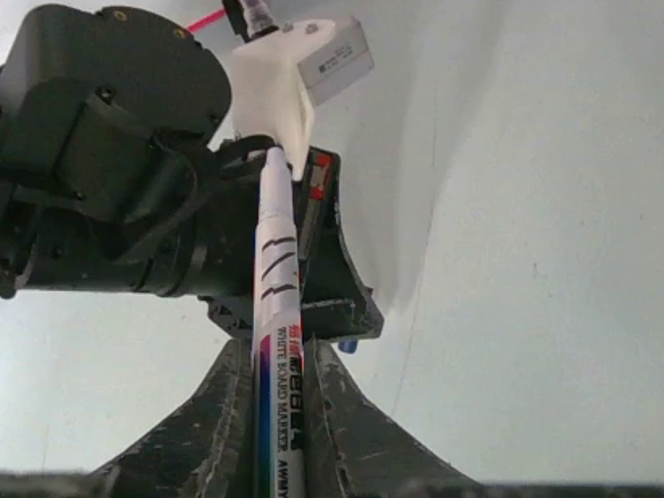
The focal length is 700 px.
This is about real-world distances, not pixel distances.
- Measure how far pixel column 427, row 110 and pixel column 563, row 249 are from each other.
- around 139 millimetres
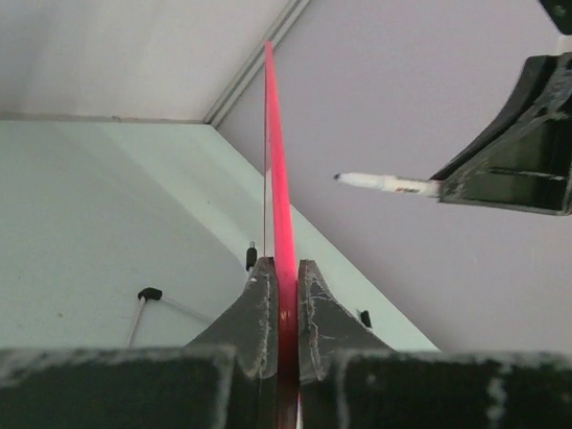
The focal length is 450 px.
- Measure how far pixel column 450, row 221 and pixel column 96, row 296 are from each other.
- around 654 millimetres
